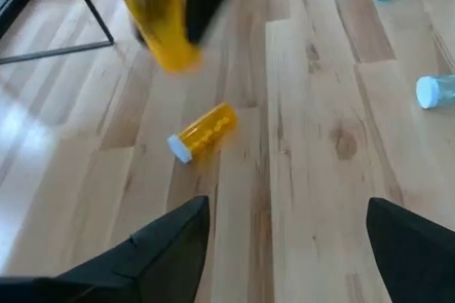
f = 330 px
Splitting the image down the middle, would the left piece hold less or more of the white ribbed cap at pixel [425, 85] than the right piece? Less.
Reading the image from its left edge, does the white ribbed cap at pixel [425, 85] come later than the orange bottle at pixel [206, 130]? Yes.
